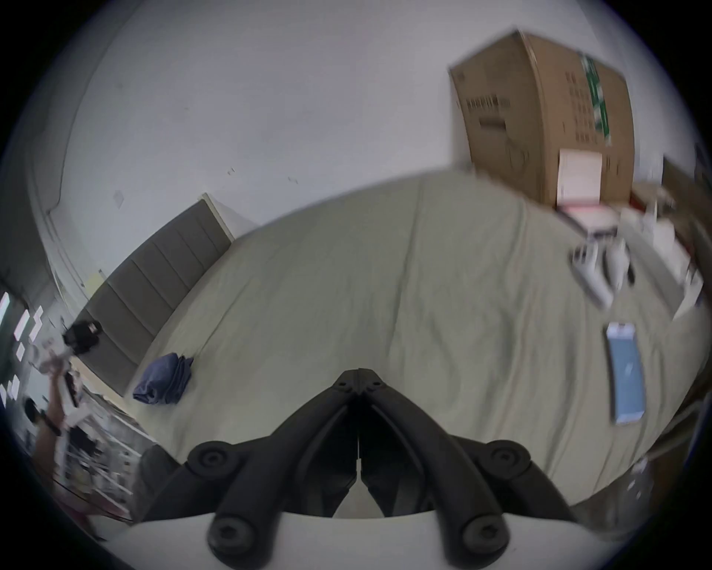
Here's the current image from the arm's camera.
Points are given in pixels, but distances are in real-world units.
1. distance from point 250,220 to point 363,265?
1060 mm
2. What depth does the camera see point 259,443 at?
51 mm
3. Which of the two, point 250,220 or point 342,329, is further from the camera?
point 250,220
